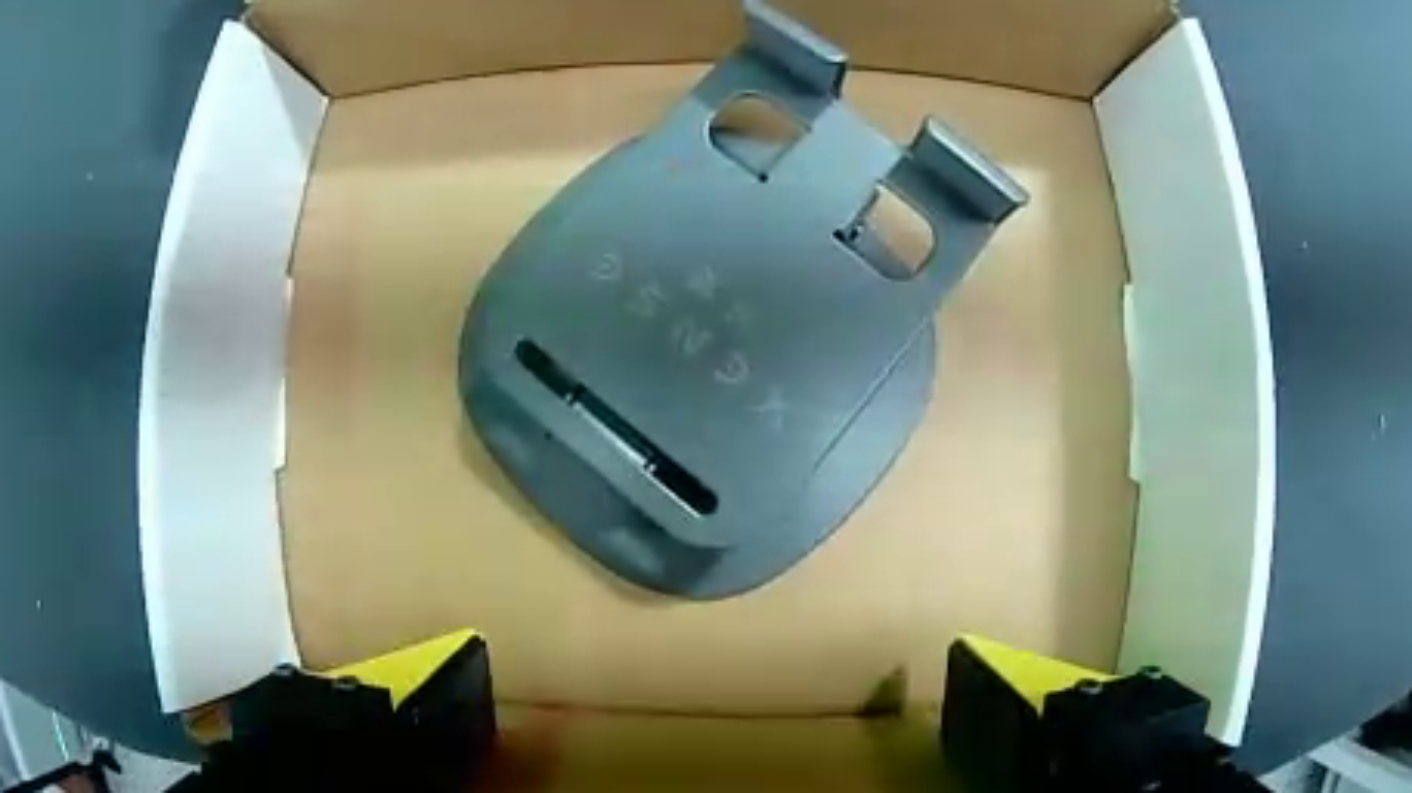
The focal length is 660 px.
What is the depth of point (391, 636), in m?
0.118
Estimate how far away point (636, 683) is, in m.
0.118
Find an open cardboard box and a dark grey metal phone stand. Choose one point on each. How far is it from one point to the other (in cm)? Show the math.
Open cardboard box: at (221, 394), depth: about 10.6 cm
Dark grey metal phone stand: at (701, 382), depth: about 10.0 cm
Offset across the image: about 10.0 cm
Depth offset = 10.6 - 10.0 = 0.6 cm
Total distance = sqrt(offset across the image^2 + depth offset^2) = sqrt(10.0^2 + 0.6^2) = 10.0 cm
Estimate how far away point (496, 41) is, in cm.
11.4
